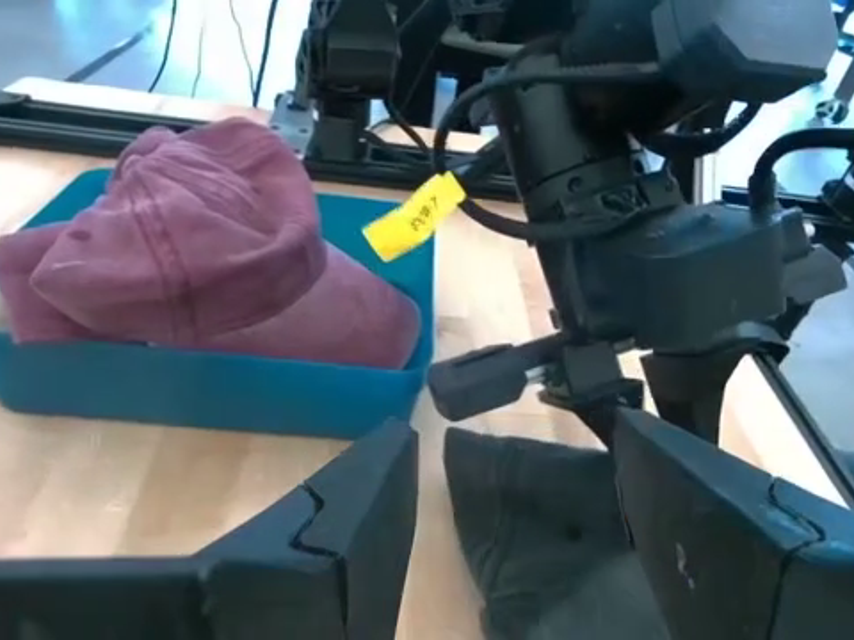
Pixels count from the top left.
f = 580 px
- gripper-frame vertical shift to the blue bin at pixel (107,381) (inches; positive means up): -3
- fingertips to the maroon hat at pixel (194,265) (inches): 9
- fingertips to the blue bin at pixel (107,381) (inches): 11
